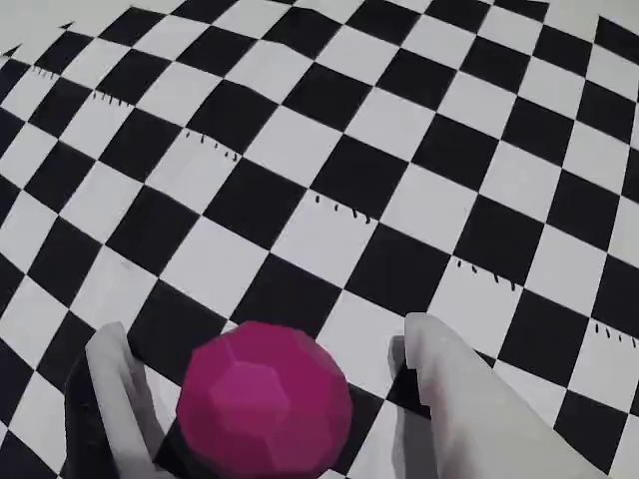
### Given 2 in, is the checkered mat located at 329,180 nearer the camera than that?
no

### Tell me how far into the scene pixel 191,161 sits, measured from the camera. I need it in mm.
142 mm

